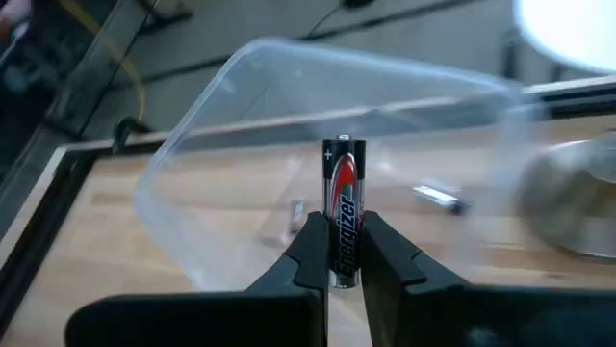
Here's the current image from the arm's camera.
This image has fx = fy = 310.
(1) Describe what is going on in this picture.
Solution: A black gripper holds a battery upright in front of the camera. Behind it, out of focus, a clear plastic container with a few small items sits on a pale wooden surface. A shiny metal object and part of a white round shape are visible on the right.
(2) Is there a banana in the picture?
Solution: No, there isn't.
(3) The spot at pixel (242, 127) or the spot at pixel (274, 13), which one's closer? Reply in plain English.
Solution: I'd say the spot at pixel (242, 127).
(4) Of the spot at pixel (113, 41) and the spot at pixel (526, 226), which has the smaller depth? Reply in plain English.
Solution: The spot at pixel (526, 226), it seems.
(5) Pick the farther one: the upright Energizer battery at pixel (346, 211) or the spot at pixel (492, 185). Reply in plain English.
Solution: I'd go with the spot at pixel (492, 185).
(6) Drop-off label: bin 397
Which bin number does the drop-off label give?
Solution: Bin 397
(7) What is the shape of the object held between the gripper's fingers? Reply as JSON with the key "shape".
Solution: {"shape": "cylinder"}
